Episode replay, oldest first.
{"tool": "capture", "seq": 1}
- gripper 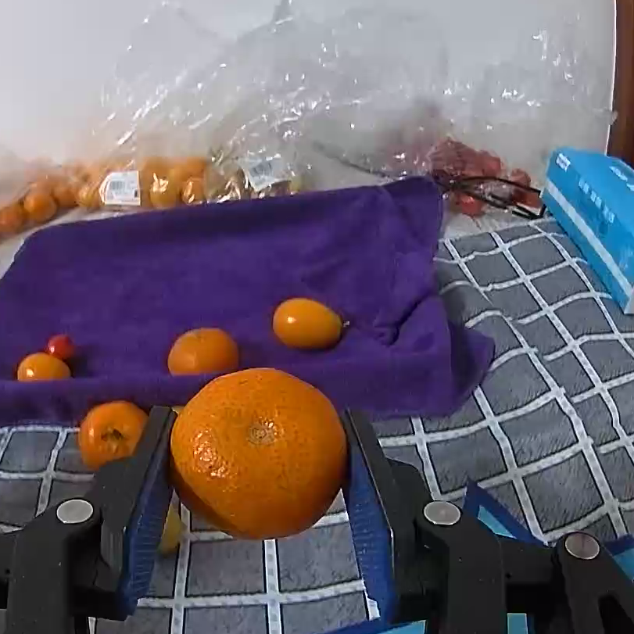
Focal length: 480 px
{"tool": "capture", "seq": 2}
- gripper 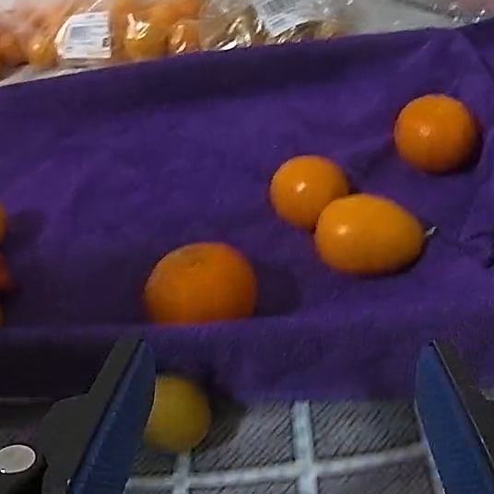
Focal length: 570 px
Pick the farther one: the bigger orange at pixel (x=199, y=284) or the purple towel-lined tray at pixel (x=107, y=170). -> The purple towel-lined tray.
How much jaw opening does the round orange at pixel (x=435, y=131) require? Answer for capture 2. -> About 0.041 m.
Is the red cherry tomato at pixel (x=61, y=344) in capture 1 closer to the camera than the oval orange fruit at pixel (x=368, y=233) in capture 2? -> No.
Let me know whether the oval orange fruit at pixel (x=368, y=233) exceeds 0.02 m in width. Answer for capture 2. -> Yes.
